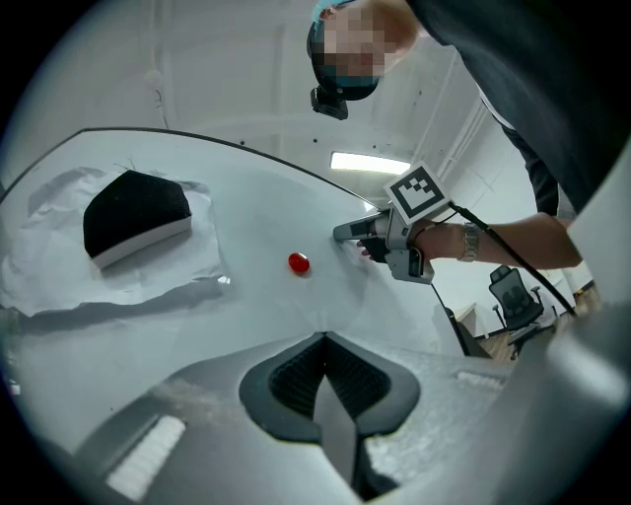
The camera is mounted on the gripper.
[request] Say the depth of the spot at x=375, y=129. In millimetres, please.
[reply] roughly 1958 mm
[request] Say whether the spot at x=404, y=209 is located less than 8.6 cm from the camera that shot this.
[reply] no
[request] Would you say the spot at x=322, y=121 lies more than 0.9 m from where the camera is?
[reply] yes
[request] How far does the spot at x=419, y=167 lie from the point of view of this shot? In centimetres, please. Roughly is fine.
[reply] roughly 15 cm
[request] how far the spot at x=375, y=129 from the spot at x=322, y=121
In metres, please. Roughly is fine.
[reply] roughly 0.91 m
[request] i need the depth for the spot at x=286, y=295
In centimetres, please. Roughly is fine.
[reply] roughly 16 cm
